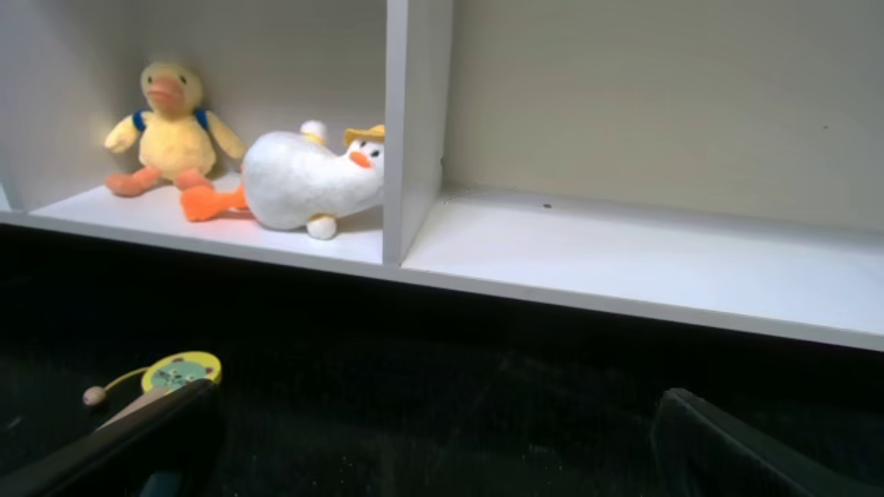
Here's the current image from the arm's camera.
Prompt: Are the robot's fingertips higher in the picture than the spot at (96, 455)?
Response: yes

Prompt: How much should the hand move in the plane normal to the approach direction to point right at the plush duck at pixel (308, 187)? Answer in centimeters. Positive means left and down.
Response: (+10.3, +4.3)

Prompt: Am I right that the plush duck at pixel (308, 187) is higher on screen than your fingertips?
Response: yes

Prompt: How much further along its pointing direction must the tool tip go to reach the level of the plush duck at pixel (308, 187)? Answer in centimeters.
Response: 24.5

